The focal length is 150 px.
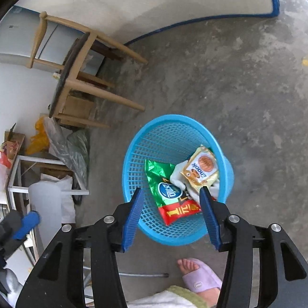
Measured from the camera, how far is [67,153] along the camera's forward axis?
1.098 metres

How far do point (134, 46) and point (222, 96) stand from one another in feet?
3.114

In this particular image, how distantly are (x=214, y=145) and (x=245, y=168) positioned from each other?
21.5cm

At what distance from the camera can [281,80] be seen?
28.3 centimetres

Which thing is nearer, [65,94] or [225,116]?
[225,116]

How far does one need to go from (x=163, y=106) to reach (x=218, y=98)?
260 mm

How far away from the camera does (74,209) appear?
4.654 ft

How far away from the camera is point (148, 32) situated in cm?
79.4

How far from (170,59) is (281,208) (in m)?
0.794

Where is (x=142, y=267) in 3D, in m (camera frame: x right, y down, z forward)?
(-0.086, 0.618, 0.618)

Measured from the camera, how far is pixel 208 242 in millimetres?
415

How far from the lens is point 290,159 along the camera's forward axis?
0.267 m

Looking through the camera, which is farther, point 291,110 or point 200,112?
point 200,112

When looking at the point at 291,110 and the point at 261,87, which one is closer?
the point at 291,110

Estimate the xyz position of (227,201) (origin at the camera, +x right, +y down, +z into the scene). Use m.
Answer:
(0.225, 0.150, 0.392)

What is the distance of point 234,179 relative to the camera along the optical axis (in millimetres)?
384

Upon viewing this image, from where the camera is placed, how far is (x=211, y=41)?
47.8 centimetres
